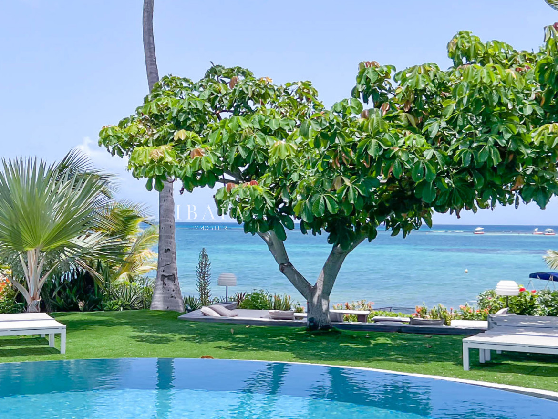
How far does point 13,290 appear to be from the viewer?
1527 cm

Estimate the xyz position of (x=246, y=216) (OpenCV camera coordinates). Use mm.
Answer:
(-540, 114, 11635)

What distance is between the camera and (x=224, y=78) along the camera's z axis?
14.9 m

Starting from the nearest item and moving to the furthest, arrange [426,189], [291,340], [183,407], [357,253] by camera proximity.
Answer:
[183,407]
[426,189]
[291,340]
[357,253]

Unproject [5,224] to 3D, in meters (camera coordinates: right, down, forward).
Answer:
(-5.15, 0.27, 13.15)

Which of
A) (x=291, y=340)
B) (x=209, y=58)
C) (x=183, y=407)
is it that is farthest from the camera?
(x=209, y=58)

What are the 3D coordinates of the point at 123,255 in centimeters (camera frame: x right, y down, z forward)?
(-359, 105, 1629)

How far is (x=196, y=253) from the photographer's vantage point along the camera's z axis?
7576 cm

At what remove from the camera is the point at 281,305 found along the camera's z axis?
17.8 m

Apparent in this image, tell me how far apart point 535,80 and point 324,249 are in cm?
6643

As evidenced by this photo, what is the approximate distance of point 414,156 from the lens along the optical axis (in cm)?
1034

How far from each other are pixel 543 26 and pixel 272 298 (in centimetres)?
980

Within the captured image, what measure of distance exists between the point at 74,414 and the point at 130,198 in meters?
10.5

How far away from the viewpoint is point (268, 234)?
14.3m

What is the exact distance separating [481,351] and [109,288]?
965 cm

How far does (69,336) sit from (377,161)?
629 centimetres

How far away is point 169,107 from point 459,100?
593 centimetres

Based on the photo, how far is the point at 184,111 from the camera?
46.0ft

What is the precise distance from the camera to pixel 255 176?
1273 centimetres

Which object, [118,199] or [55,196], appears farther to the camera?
[118,199]

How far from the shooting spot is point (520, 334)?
1060 cm

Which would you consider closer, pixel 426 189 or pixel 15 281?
pixel 426 189
